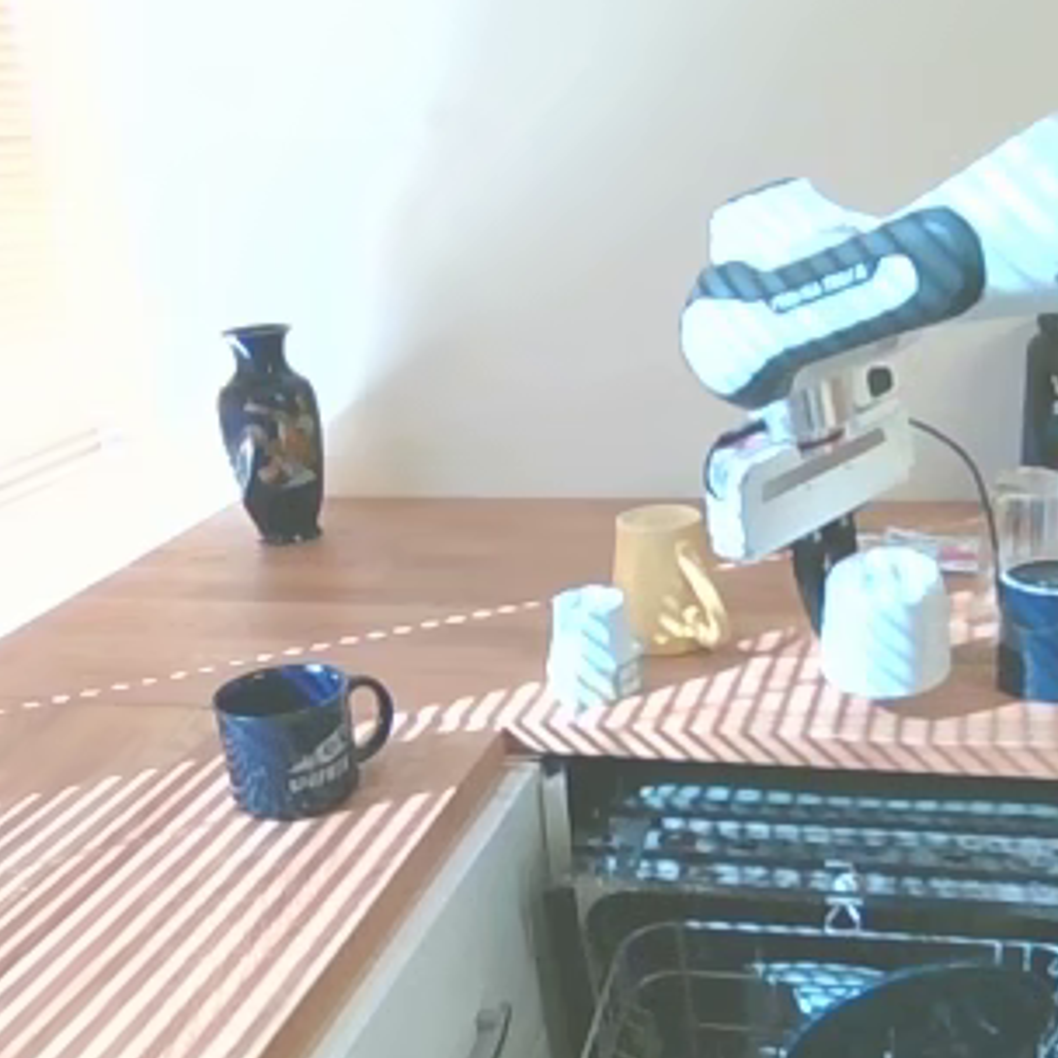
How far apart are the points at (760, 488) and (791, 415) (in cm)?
5.7
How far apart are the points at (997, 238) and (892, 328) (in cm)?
7.9
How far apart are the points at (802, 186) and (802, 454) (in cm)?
19.0
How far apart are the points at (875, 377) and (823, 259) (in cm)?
26.6
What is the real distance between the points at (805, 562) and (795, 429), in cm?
11.6
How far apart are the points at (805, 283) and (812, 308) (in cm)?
1.5
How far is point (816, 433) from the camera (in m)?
1.035
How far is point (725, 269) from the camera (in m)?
0.878
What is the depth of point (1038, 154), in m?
0.710
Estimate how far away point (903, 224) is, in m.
0.754
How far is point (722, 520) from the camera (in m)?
1.023
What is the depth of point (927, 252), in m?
0.746
